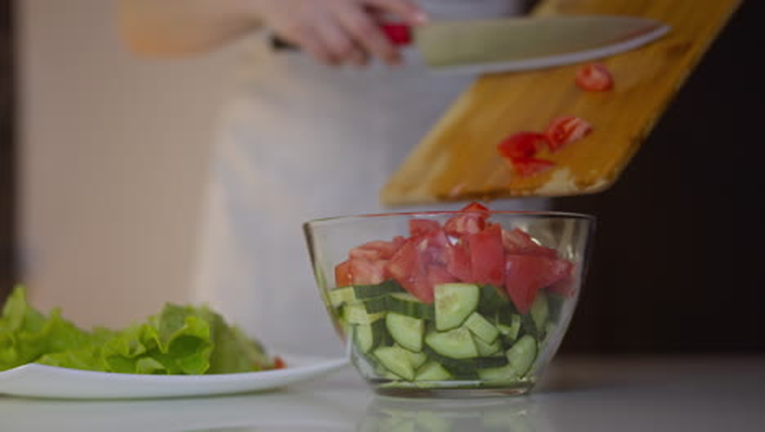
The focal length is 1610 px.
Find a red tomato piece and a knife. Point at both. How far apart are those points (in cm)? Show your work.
Red tomato piece: at (530, 277), depth ≈ 104.7 cm
Knife: at (522, 41), depth ≈ 145.3 cm
Difference in the image plane ≈ 19.9 cm
Depth difference = 145.3 − 104.7 = 40.6 cm
Total distance = √(difference in the image plane² + depth difference²) = √(19.9² + 40.6²) = 45.2 cm
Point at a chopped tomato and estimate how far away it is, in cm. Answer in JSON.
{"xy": [412, 269], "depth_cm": 103.7}
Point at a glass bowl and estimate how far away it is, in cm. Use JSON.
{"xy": [451, 295], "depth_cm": 102.9}
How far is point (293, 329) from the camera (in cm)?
188.9
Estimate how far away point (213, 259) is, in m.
1.946
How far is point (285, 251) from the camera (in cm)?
190.2
